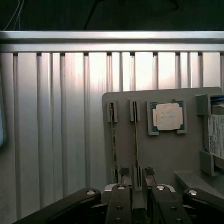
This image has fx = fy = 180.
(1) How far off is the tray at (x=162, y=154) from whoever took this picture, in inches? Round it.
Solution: 12 in, roughly.
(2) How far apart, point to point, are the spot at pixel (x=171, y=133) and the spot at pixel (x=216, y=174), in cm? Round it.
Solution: About 9 cm.
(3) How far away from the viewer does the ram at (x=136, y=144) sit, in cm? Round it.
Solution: It's 30 cm away.
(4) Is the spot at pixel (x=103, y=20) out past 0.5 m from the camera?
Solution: yep
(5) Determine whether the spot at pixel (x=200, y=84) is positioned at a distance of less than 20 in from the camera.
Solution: yep
